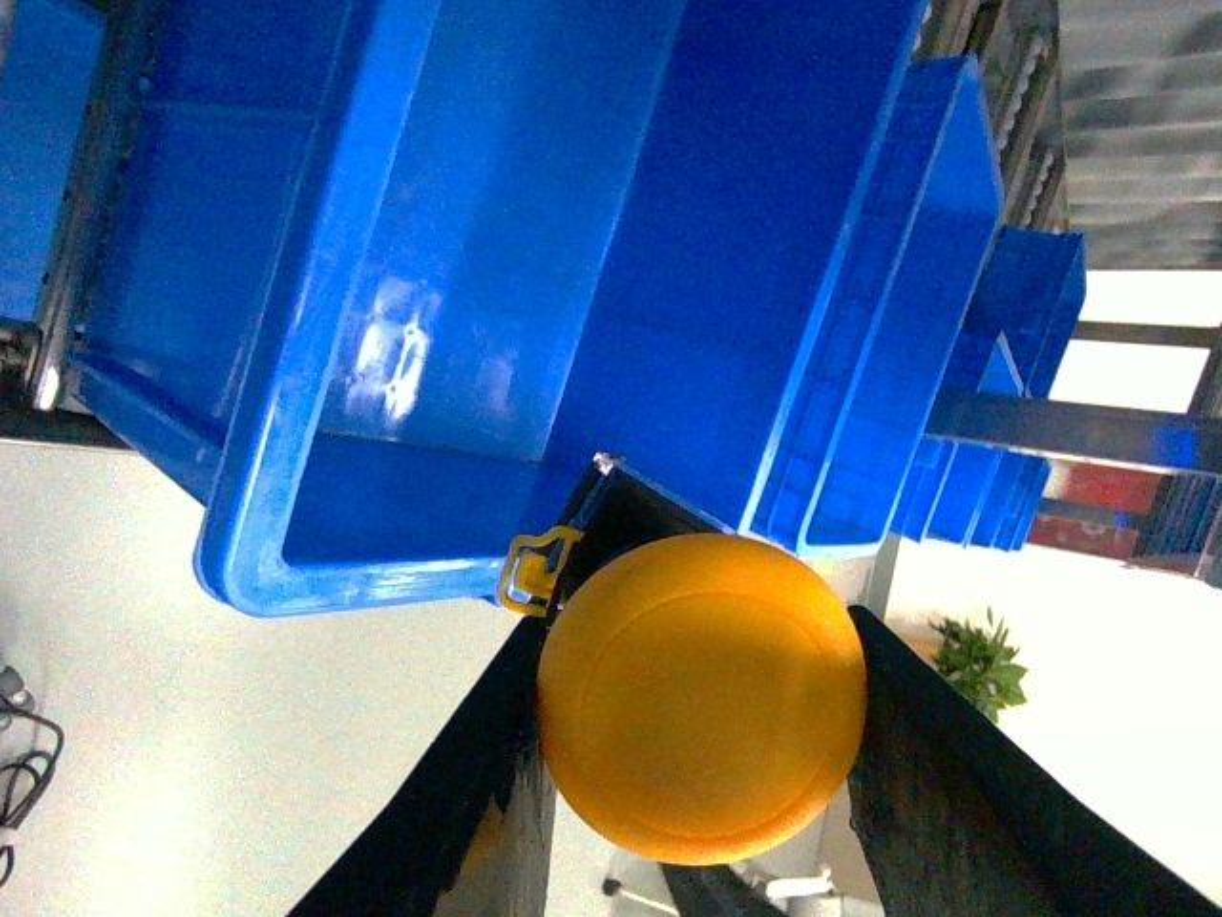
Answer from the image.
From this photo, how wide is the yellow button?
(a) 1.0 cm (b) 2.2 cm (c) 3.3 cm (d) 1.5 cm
(c) 3.3 cm
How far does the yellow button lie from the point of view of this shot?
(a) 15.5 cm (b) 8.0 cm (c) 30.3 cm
(b) 8.0 cm
